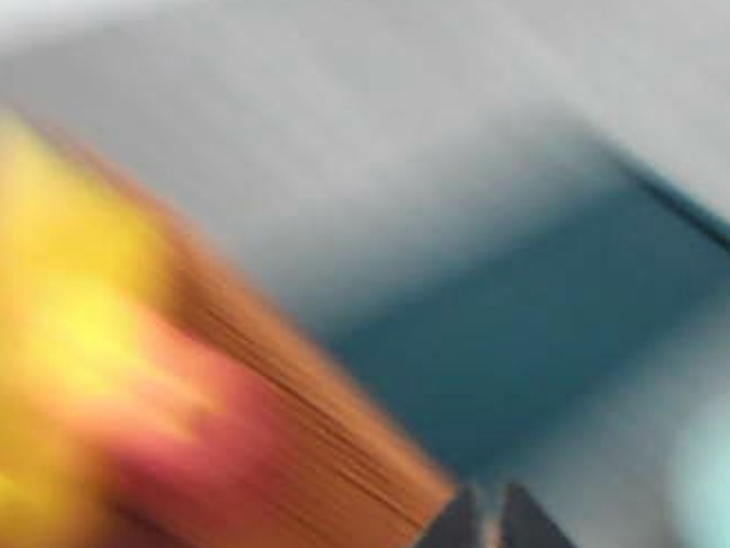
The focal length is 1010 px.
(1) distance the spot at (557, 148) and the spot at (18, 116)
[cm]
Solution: 33.9cm
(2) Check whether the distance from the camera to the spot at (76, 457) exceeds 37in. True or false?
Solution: False
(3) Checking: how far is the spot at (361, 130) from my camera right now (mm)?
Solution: 663mm
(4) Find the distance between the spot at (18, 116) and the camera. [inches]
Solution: 26.2in
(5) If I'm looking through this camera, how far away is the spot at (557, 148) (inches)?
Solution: 25.5in
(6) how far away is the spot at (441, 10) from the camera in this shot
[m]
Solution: 0.769m
